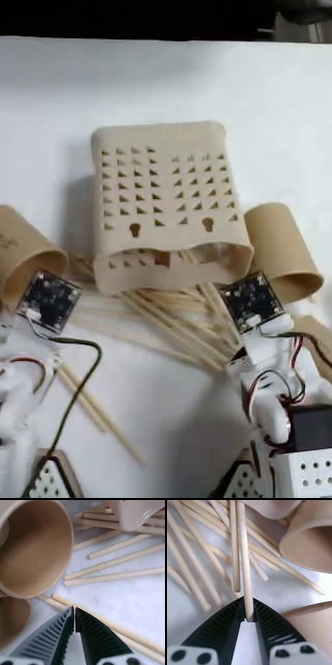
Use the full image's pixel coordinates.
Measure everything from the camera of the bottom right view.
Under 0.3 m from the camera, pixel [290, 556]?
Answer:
Yep
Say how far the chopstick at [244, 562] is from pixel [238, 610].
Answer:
0.037 m
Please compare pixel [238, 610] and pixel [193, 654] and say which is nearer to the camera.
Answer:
Pixel [193, 654]
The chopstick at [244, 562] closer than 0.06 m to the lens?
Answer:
Nope
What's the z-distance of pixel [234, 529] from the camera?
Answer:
0.136 m
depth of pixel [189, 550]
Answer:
0.135 m
